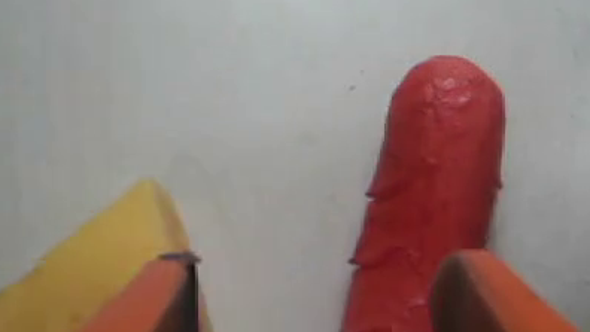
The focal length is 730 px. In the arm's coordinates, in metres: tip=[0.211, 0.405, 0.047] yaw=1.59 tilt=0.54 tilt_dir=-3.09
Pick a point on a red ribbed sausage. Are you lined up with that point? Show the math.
Red ribbed sausage: at (429, 232)
Where the gripper would land: (327, 286)
Gap right in the image ~ 0.021 m
Gap up in the image ~ 0.014 m
Image right, in the arm's axes = (cos(yaw), sin(yaw)) = (cos(1.59), sin(1.59)) = (-0.019, 1.000)
Image up, in the arm's axes = (-sin(yaw), cos(yaw)) = (-1.000, -0.019)
Move = gap right * image right + gap up * image up = 0.021 * (-0.019, 1.000) + 0.014 * (-1.000, -0.019) = (-0.014, 0.021) m
Goal = tip + move = (0.211, 0.405) + (-0.014, 0.021) = (0.197, 0.426) m
Length of the move = sqrt((-0.014)**2 + 0.021**2) = 0.025 m
Lined up (within 0.02 m)? 0.025 >= 0.02, so no
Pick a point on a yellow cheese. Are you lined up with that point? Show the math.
Yellow cheese: at (78, 305)
Where the gripper would land: (327, 286)
Gap right in the image ~ -0.049 m
Gap up in the image ~ -0.002 m
Image right, in the arm's axes = (cos(yaw), sin(yaw)) = (cos(1.59), sin(1.59)) = (-0.019, 1.000)
Image up, in the arm's axes = (-sin(yaw), cos(yaw)) = (-1.000, -0.019)
Move = gap right * image right + gap up * image up = -0.049 * (-0.019, 1.000) + (-0.002) * (-1.000, -0.019) = (0.003, -0.049) m
Goal = tip + move = (0.211, 0.405) + (0.003, -0.049) = (0.214, 0.356) m
Length of the move = sqrt(0.003**2 + (-0.049)**2) = 0.049 m
Lined up (within 0.02 m)? 0.049 >= 0.02, so no
